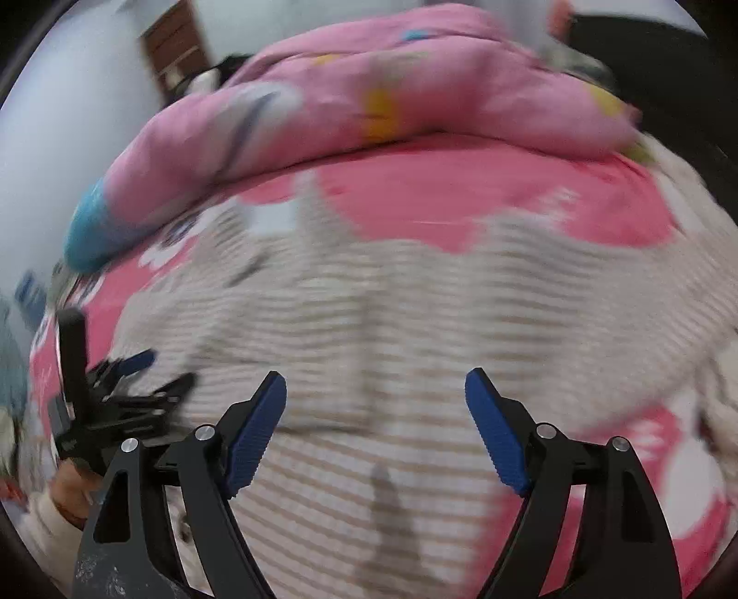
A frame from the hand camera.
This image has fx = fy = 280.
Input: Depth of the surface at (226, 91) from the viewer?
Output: 426 mm
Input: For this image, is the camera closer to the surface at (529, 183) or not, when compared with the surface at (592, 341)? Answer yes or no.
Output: No
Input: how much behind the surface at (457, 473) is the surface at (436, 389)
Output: 26 mm
